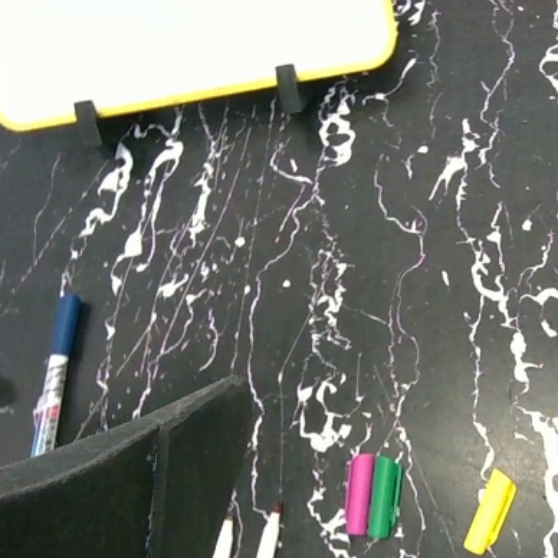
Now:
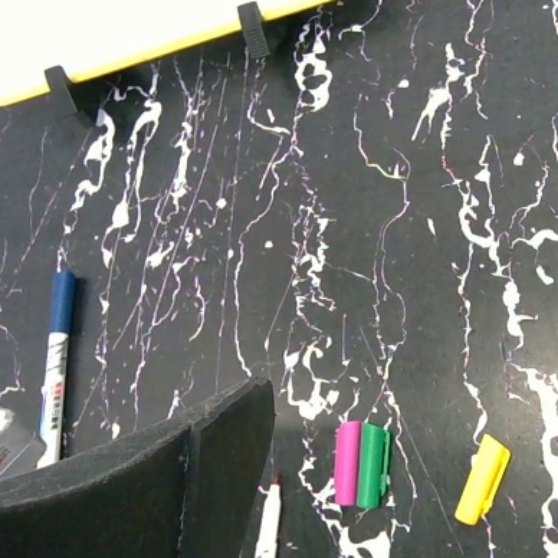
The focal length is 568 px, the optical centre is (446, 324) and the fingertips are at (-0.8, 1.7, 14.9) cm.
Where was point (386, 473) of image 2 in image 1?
[396, 505]
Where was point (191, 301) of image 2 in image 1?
[204, 332]
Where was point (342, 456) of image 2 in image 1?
[354, 487]
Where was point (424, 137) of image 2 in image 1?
[441, 198]
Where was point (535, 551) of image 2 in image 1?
out of view
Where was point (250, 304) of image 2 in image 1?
[265, 338]
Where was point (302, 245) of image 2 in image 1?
[320, 286]
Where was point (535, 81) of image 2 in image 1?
[542, 159]
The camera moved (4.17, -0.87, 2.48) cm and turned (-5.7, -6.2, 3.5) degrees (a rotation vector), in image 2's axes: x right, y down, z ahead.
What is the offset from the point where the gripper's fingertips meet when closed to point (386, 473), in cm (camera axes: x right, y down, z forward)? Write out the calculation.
Match in image 1: (396, 505)
Lens distortion: small
Without the rotation = (396, 505) rotated by (5.7, 6.2, -3.5) degrees = (467, 445)
Shift in x = 467 - 386 = 81 px
Pixels from centre = 467 - 446 = 21 px
Depth = (focal length * move right - pixels from centre * move ahead) / shift = (568 * 4.17 - 21 * 2.48) / 81 = (2368.56 - 52.08) / 81 = 2316.48 / 81 = 28.6 cm
Right of the camera = (x - centre x) * depth / focal length = (386 - 446) * 28.6 / 568 = -3.0 cm
Down from the camera = (y - centre y) * depth / focal length = (473 - 324) * 28.6 / 568 = 7.5 cm
From the fingertips = (right, down, depth) - fingertips = (-3.0, 7.5, 28.6) - (-0.8, 1.7, 14.9) = (-2.2, 5.8, 13.7) cm
Between the fingers? no
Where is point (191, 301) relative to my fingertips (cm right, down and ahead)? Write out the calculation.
Match in image 1: (204, 332)
Lens distortion: small
Without the rotation = (204, 332) rotated by (5.7, 6.2, -3.5) degrees = (272, 289)
Shift in x = 272 - 191 = 81 px
Pixels from centre = 272 - 446 = -174 px
Depth = (focal length * move right - pixels from centre * move ahead) / shift = (568 * 4.17 - (-174) * 2.48) / 81 = (2368.56 - (-431.52)) / 81 = 2800.08 / 81 = 34.6 cm
Right of the camera: about -15.7 cm
Down from the camera: about -1.4 cm
From the fingertips = (right, down, depth) - fingertips = (-15.7, -1.4, 34.6) - (-0.8, 1.7, 14.9) = (-14.9, -3.1, 19.7) cm
Between the fingers? no
